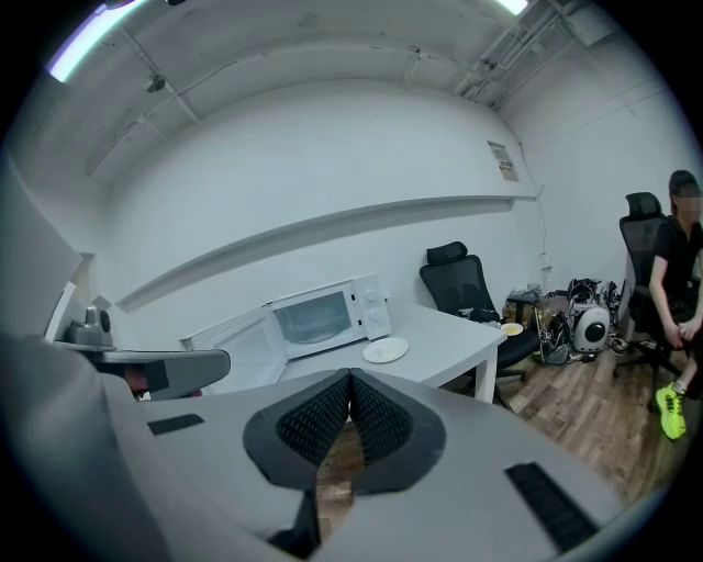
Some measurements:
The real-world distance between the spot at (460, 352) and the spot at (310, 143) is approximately 163.3 cm.
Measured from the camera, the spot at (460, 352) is 39.0 cm away.
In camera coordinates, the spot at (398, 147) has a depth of 117.4 cm.
